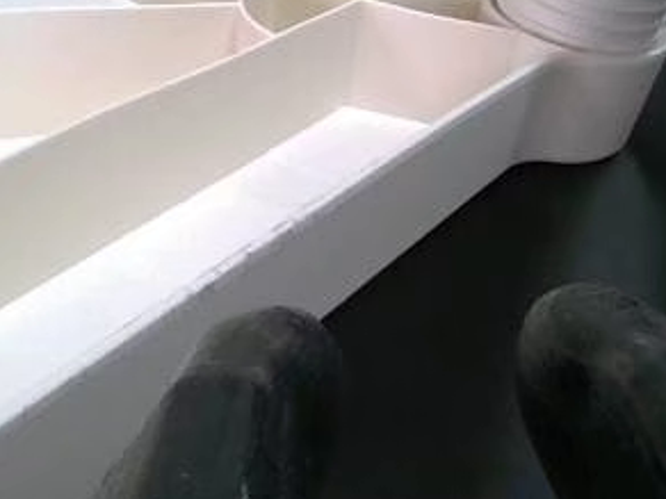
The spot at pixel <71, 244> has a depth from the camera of 18.6 cm.
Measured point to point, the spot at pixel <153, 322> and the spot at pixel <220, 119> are 7.3 cm apart.
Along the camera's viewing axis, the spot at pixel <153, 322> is 15.3 cm out.
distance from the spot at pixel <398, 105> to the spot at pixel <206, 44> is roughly 5.5 cm
